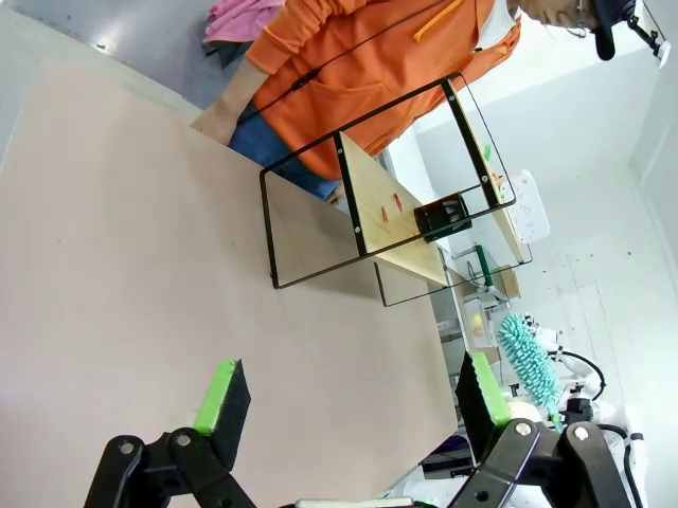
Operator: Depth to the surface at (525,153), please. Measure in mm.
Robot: about 2713 mm
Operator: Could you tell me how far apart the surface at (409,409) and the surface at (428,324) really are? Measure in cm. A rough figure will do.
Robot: about 40 cm
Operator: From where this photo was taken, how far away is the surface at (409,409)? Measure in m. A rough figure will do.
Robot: about 0.84 m
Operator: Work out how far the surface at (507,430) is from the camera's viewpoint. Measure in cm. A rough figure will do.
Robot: about 9 cm
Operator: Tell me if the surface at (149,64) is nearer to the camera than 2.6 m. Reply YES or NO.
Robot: YES
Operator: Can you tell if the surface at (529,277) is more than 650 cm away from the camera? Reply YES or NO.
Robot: NO
